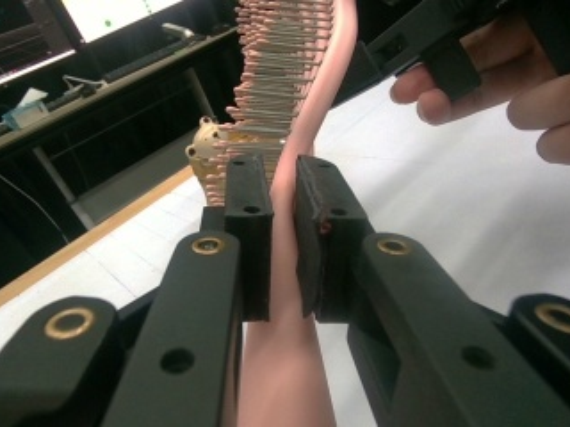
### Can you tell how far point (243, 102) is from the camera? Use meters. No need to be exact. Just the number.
0.16

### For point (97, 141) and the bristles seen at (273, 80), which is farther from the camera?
point (97, 141)

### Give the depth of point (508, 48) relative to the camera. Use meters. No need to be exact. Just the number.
0.20

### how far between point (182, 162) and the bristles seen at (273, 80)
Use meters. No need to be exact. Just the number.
1.83

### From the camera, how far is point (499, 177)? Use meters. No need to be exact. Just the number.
0.30

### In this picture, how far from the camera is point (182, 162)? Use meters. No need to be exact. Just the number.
1.90

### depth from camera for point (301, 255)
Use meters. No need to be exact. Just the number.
0.10

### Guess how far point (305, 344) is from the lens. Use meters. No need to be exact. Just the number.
0.09

